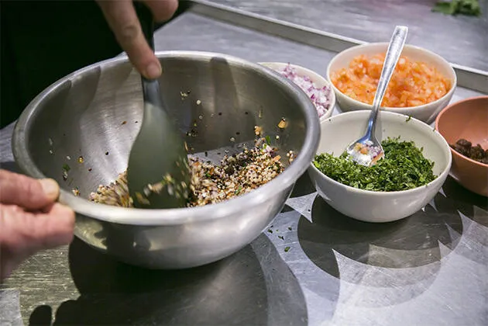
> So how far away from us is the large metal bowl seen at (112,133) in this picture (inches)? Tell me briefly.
29.7 inches or so.
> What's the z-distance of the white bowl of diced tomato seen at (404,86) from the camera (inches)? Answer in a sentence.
It's 32.7 inches away.
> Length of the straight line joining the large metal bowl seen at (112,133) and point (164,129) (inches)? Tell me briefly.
Straight line: 4.7 inches.
